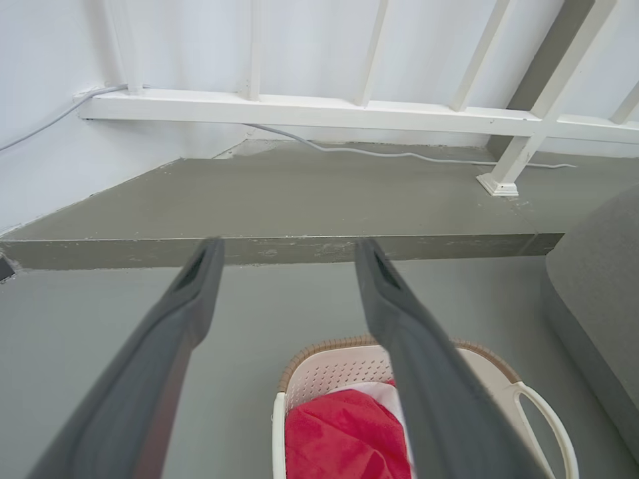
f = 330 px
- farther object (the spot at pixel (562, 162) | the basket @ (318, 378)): the spot at pixel (562, 162)
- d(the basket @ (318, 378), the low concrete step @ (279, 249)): 0.246 meters
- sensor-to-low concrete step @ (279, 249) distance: 0.594 meters
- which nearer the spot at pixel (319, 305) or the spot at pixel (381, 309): the spot at pixel (381, 309)
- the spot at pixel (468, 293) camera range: 0.657 meters
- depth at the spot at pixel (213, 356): 0.479 meters
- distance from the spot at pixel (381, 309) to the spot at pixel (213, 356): 0.462 meters
